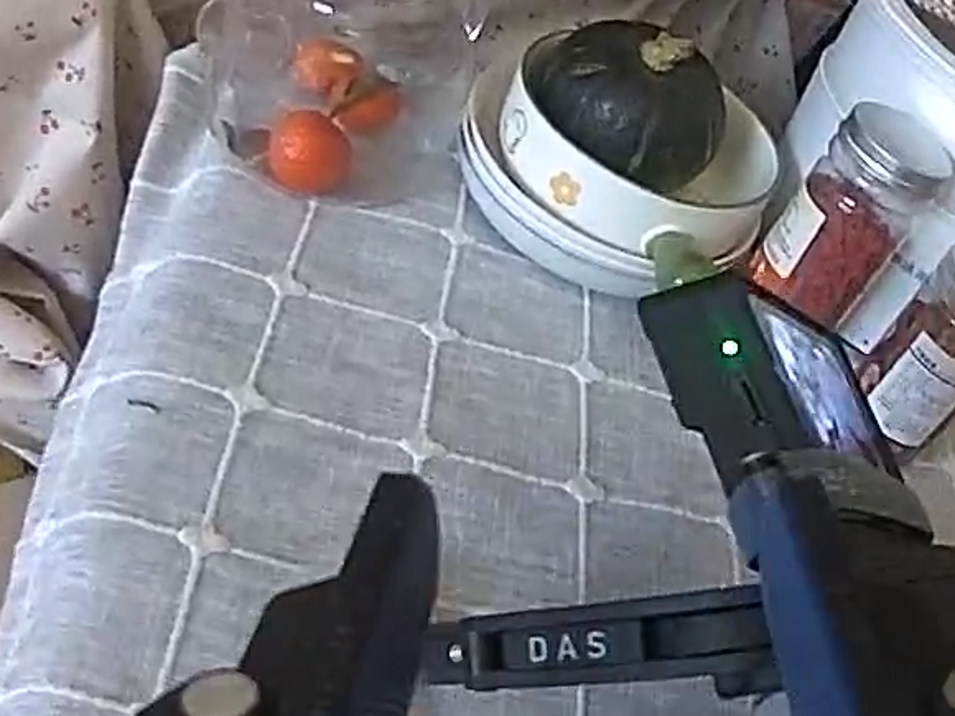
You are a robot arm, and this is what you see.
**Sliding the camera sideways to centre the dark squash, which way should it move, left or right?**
right

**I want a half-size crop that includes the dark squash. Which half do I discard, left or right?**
left

